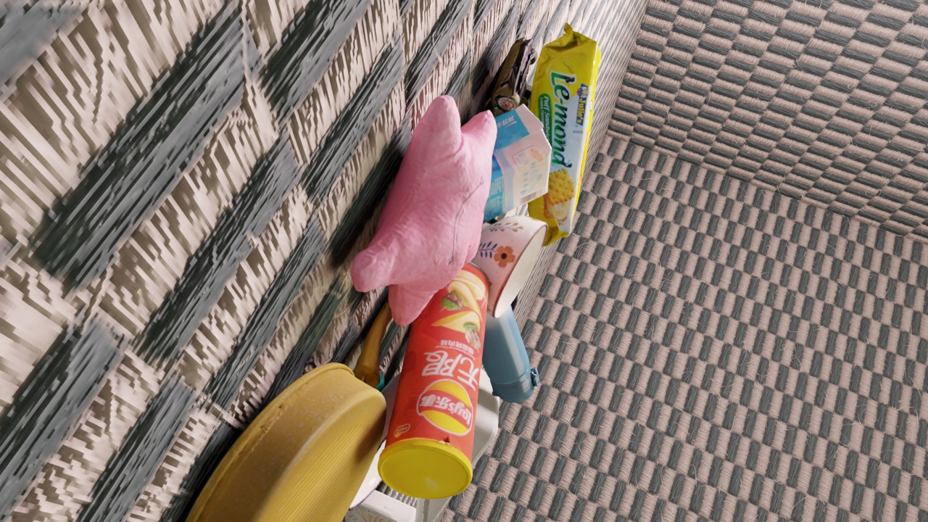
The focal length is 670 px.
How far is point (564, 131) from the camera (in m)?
0.766
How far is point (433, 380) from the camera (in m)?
0.538
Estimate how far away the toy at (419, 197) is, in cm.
53.9
